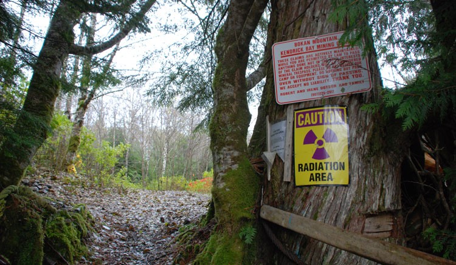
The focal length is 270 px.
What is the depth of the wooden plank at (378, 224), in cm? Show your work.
Edge pixels: (363, 226), (393, 226)
Real span ~ 21.8 cm
Span in pixels = 393 - 363 = 30 px
Distance from the camera = focal length * real span / span in pixels = 270 * 21.8 / 30 = 196.2 cm
